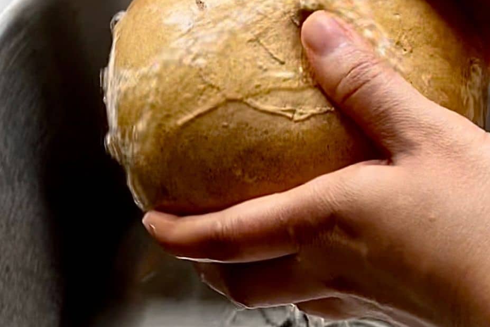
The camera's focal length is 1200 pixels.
closest to lens, the brown root vegetable at (255, 70) or pixel (7, 65): the brown root vegetable at (255, 70)
est. distance pixel (7, 65) to the brown root vegetable at (255, 70): 216 mm
pixel (433, 293) range from camera: 459 mm
